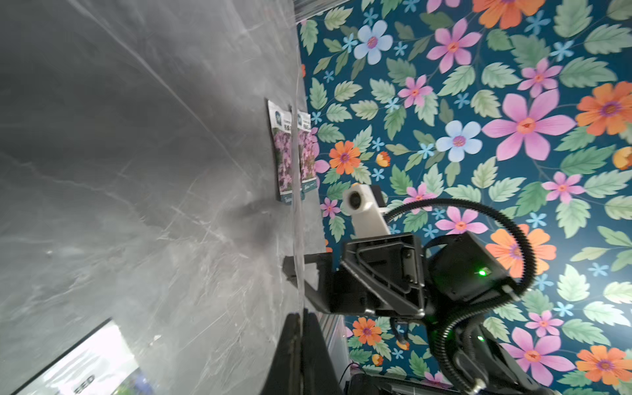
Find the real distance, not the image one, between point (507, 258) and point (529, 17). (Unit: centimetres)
around 47.8 centimetres
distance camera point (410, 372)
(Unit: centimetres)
around 66.6 centimetres
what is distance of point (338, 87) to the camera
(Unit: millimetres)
around 585 millimetres
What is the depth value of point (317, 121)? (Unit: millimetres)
around 624 millimetres
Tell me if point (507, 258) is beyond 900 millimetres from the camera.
no
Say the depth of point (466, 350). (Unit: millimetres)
around 223 millimetres
